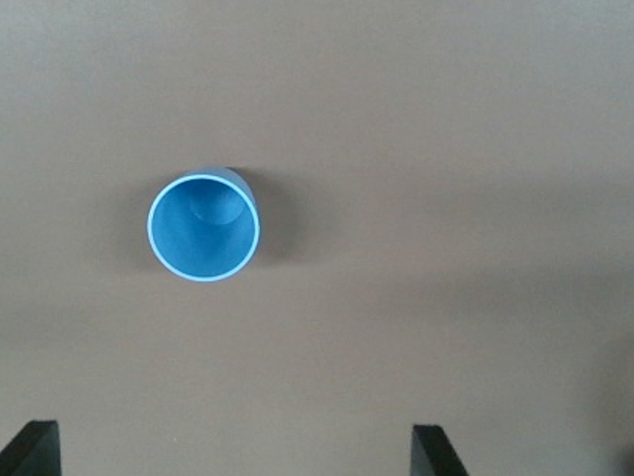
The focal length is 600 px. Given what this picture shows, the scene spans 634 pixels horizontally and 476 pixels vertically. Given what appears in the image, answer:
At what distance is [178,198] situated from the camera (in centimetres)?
50.0

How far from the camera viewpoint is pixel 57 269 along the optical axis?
53.2 cm

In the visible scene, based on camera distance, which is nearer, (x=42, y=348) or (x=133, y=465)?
(x=42, y=348)

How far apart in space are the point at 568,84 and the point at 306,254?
10.29 inches

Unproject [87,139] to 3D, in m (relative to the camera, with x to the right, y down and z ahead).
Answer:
(-0.198, -0.084, 0.501)

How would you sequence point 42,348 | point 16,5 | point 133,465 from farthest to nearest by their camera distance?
point 133,465
point 42,348
point 16,5

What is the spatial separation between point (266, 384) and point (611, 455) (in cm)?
34.5

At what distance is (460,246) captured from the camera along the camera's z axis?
539mm

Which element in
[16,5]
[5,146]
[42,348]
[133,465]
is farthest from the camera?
[133,465]

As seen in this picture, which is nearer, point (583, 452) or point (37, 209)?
point (37, 209)

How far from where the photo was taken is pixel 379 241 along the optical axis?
535 mm

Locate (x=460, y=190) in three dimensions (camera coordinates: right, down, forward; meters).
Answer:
(0.123, -0.041, 0.525)

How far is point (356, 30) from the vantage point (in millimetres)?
485

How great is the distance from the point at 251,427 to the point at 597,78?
0.44 m

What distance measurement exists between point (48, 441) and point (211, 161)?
0.39 meters

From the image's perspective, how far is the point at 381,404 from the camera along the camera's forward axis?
0.58 metres

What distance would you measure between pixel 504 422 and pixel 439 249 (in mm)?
189

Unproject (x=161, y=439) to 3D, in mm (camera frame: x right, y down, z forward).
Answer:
(-153, 198, 583)

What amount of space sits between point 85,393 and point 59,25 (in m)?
0.34

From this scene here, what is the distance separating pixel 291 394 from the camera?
57.4cm

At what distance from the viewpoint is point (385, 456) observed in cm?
59.6

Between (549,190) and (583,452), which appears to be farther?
(583,452)

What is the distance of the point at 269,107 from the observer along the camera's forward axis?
49.9 cm
